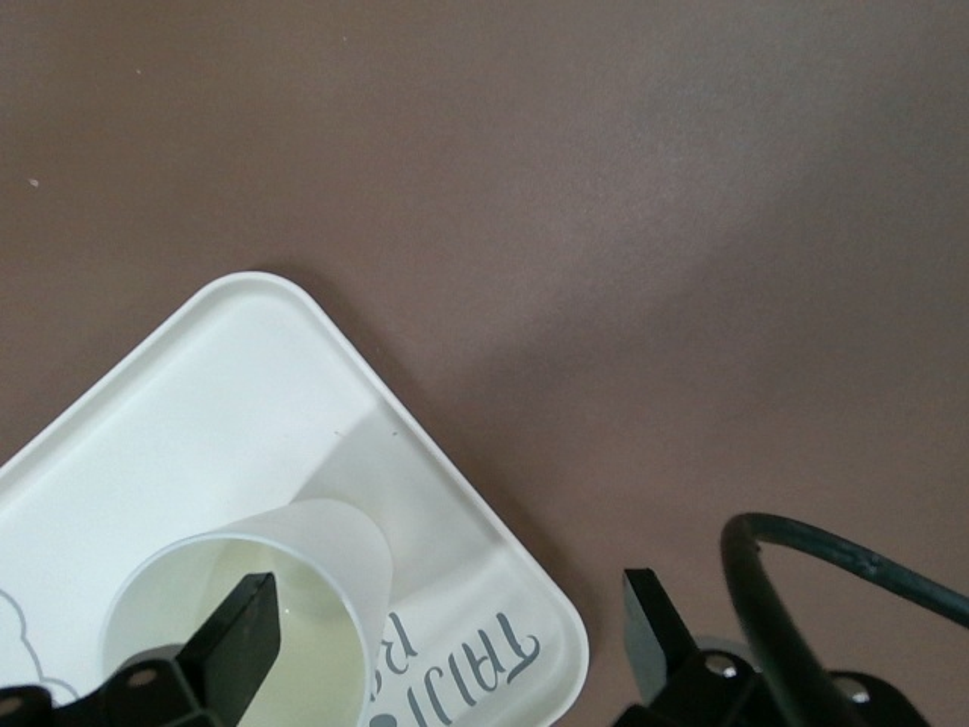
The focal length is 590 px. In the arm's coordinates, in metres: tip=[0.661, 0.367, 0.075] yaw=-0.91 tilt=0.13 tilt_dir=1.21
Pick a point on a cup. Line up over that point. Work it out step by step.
Cup: at (327, 553)
Where the gripper would land: (472, 509)
Offset right in the image ≈ -0.038 m
Offset up in the image ≈ 0.003 m
Image right, in the arm's axes = (cos(yaw), sin(yaw)) = (cos(-0.91), sin(-0.91)) = (0.614, -0.790)
Image up, in the arm's axes = (-sin(yaw), cos(yaw)) = (0.790, 0.614)
Move = offset right × image right + offset up × image up = -0.038 × (0.614, -0.790) + 0.003 × (0.790, 0.614) = (-0.021, 0.032) m
Goal = tip + move = (0.661, 0.367) + (-0.021, 0.032) = (0.640, 0.399) m
Length of the move = √((-0.021)² + 0.032²) = 0.038 m
Lined up already (within 0.02 m)? 0.038 ≥ 0.02, so no
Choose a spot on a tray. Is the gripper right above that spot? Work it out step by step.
Tray: at (244, 409)
Where the gripper would land: (472, 509)
Offset right in the image ≈ -0.095 m
Offset up in the image ≈ 0.042 m
Image right, in the arm's axes = (cos(yaw), sin(yaw)) = (cos(-0.91), sin(-0.91)) = (0.614, -0.790)
Image up, in the arm's axes = (-sin(yaw), cos(yaw)) = (0.790, 0.614)
Move = offset right × image right + offset up × image up = -0.095 × (0.614, -0.790) + 0.042 × (0.790, 0.614) = (-0.025, 0.101) m
Goal = tip + move = (0.661, 0.367) + (-0.025, 0.101) = (0.636, 0.468) m
Length of the move = √((-0.025)² + 0.101²) = 0.104 m
Lined up (within 0.02 m)? 0.104 ≥ 0.02, so no
